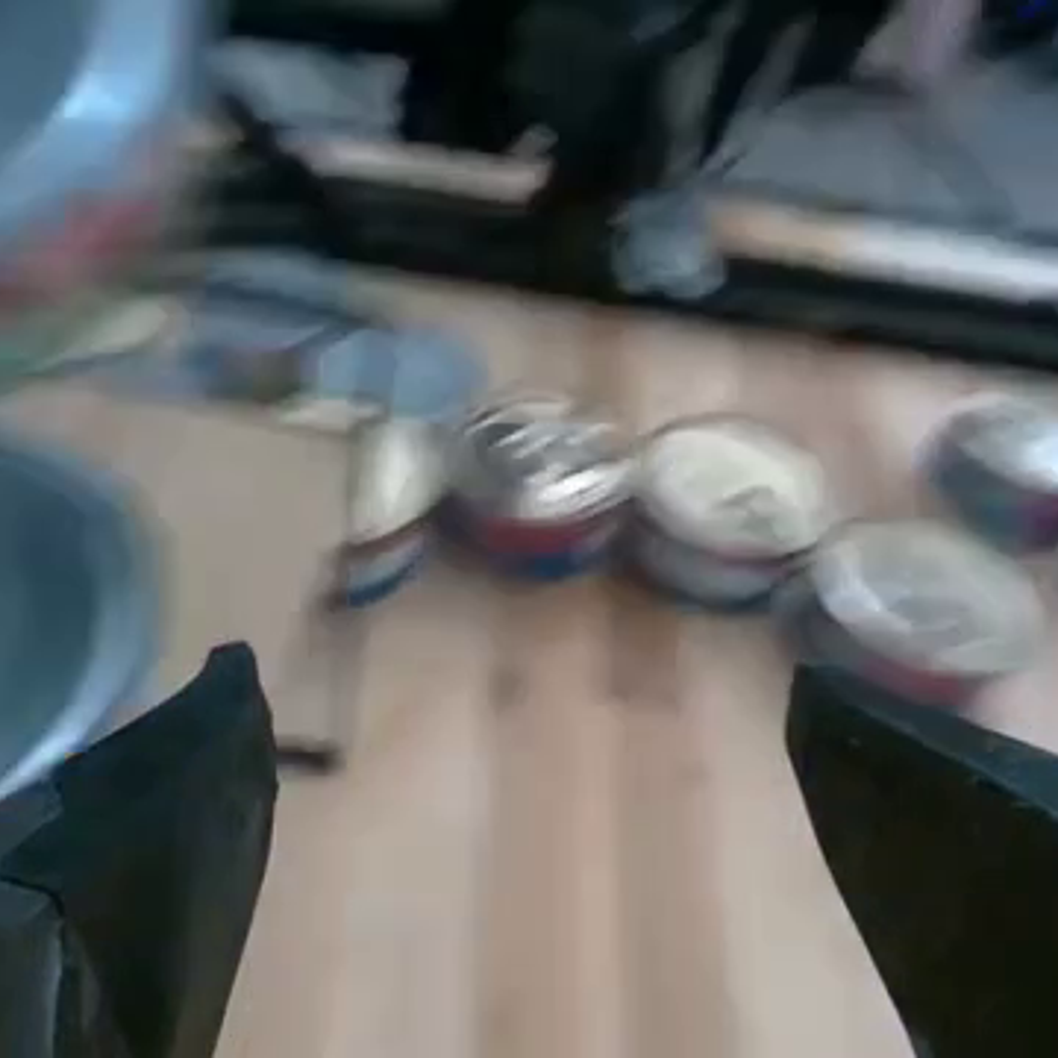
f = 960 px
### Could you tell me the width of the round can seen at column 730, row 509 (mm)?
about 80 mm

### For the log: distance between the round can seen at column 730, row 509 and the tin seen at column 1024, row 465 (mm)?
about 168 mm

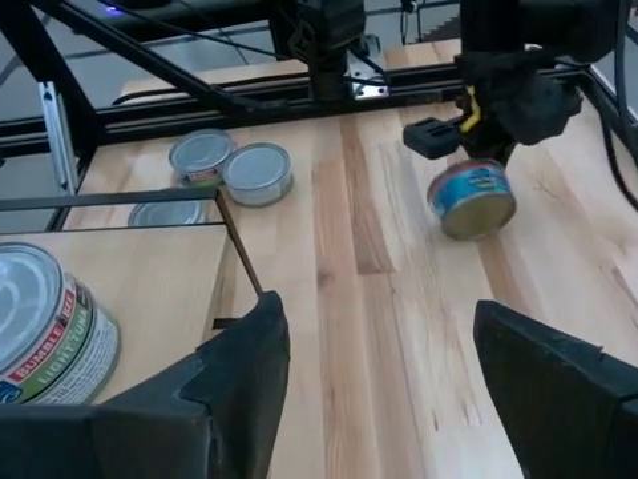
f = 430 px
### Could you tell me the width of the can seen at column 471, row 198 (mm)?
about 76 mm

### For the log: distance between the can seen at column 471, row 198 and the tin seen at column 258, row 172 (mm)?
about 255 mm

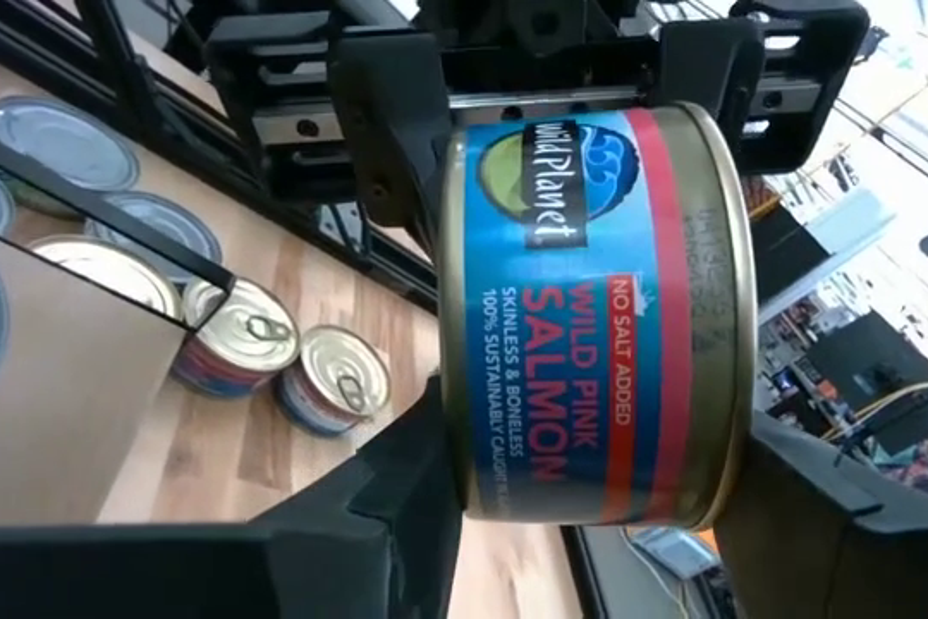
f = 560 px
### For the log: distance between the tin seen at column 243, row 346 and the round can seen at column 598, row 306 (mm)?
about 363 mm

